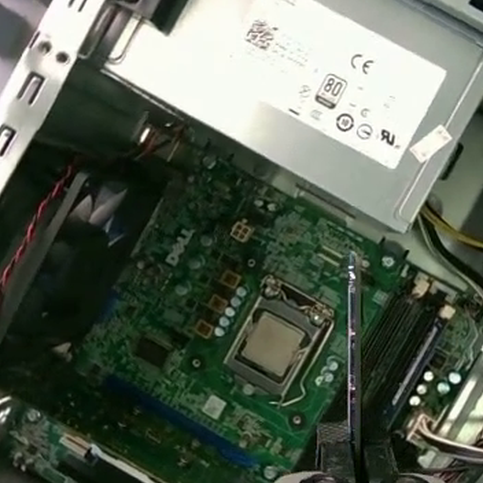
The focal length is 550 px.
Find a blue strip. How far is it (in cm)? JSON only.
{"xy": [201, 432], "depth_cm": 34.6}
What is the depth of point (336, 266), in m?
0.35
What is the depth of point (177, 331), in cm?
35.3
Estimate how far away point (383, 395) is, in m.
0.34
